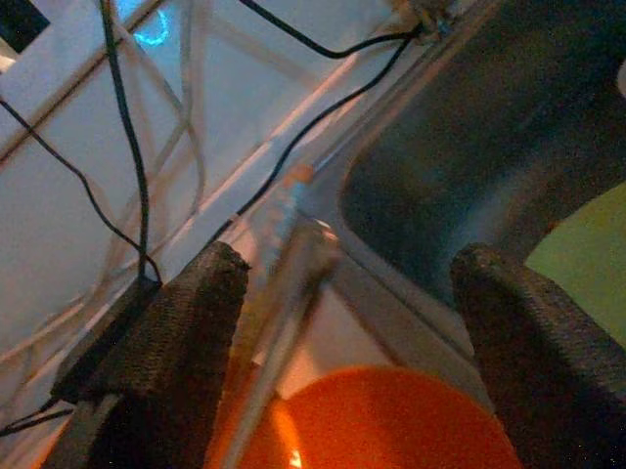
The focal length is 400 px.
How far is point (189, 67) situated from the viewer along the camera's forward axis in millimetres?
381

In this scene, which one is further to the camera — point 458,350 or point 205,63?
point 205,63

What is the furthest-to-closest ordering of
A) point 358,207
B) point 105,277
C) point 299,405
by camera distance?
point 105,277, point 358,207, point 299,405

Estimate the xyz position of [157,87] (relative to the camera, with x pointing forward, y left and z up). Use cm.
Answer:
(37.5, 14.9, 13.9)

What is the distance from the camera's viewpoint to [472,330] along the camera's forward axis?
3.61 inches

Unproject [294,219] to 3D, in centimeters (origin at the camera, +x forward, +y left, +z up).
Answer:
(35.1, 1.8, 1.3)

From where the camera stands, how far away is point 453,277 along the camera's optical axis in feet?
0.324

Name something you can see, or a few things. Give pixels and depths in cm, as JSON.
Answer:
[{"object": "blurred slim metal utensil", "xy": [280, 344], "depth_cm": 24.7}]

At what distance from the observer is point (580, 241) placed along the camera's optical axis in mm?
323

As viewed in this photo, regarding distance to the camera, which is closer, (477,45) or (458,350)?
(458,350)

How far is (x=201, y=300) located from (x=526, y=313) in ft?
0.197

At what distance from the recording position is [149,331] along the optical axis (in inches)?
2.65

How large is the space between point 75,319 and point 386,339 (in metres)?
0.377

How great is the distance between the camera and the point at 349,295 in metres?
0.232

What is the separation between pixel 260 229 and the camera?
383 mm

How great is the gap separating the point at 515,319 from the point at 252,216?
0.360m

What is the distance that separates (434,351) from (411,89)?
0.286m

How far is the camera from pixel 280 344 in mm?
247
